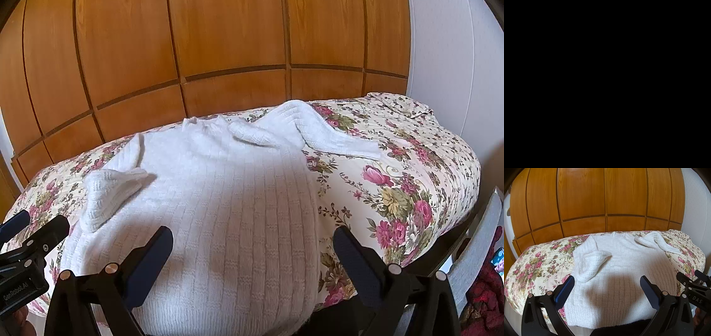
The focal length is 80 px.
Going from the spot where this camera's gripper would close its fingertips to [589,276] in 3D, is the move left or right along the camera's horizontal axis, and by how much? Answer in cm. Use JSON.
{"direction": "left", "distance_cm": 5.5}

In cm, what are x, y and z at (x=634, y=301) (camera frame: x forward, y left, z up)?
(19.0, -7.8, -13.4)

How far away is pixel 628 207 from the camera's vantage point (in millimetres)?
580

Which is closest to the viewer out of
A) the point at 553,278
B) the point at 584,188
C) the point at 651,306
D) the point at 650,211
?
the point at 651,306

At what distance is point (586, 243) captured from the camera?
419mm

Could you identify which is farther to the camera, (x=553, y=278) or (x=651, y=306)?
(x=553, y=278)

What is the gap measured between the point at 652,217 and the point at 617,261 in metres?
0.674

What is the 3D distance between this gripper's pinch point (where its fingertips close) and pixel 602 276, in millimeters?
140

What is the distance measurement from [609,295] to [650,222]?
0.791 metres

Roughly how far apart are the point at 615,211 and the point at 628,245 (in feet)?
1.194

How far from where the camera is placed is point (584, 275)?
234 mm

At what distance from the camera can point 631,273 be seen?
27.3cm

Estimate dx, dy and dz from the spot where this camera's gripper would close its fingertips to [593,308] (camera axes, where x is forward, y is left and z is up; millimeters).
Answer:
(47, 38, -111)

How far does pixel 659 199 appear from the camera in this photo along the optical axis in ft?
1.755

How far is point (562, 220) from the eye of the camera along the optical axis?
21.80 inches

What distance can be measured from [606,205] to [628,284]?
1.923ft

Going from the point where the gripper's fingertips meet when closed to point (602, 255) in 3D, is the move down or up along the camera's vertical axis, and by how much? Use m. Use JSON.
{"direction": "up", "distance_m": 0.032}

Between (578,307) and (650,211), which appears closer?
(578,307)

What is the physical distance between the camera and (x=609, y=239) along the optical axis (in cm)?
47.5

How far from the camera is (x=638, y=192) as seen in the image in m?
0.498

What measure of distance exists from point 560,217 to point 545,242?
0.301 meters

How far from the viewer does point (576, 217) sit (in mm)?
572

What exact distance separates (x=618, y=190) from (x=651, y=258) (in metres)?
0.563

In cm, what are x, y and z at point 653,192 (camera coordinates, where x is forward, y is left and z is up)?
(49.6, -43.6, 59.1)

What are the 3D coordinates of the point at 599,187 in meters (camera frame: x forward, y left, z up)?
(0.450, 0.063, 0.518)

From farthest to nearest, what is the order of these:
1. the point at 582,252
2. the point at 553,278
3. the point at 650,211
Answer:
the point at 650,211
the point at 582,252
the point at 553,278

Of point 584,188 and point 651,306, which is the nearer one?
point 651,306
